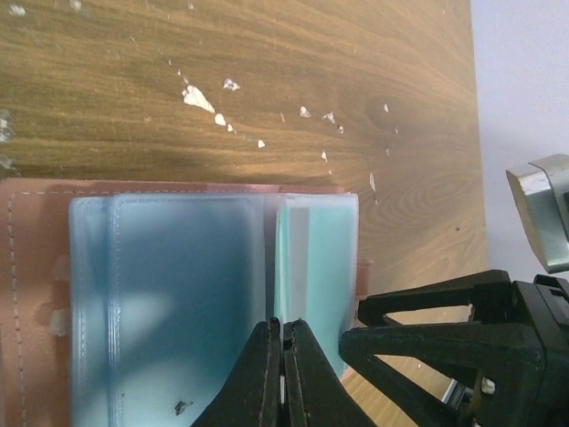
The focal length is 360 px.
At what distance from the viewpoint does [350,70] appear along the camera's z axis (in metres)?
0.22

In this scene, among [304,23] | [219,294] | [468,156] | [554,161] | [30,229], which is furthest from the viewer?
[468,156]

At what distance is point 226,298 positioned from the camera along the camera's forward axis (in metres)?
0.12

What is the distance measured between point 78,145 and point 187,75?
0.154ft

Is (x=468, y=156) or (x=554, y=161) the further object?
(x=468, y=156)

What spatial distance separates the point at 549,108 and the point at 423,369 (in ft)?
1.43

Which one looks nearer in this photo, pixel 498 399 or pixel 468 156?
pixel 498 399

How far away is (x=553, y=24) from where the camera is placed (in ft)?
1.62

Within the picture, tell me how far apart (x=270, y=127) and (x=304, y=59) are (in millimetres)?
48

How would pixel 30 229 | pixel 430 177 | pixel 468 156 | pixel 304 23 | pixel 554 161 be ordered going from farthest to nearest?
pixel 468 156 > pixel 430 177 > pixel 304 23 > pixel 554 161 > pixel 30 229

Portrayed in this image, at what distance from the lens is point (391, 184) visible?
261 millimetres

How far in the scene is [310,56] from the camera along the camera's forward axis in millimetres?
185

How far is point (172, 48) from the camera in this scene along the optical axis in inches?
4.71

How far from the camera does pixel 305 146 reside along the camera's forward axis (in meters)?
0.18

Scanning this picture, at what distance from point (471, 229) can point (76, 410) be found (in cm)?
48.2

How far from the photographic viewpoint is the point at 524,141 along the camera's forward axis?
1.746 ft

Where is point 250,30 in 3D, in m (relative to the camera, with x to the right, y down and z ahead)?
(-0.014, -0.077, 0.150)

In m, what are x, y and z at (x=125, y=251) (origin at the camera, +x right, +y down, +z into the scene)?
(-0.039, 0.010, 0.088)

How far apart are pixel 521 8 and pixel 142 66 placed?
60.8 cm

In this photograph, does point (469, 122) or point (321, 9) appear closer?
point (321, 9)

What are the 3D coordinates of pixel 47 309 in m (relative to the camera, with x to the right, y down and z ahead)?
(-0.056, 0.023, 0.083)

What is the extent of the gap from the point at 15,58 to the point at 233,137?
72 mm

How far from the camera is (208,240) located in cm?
11.0
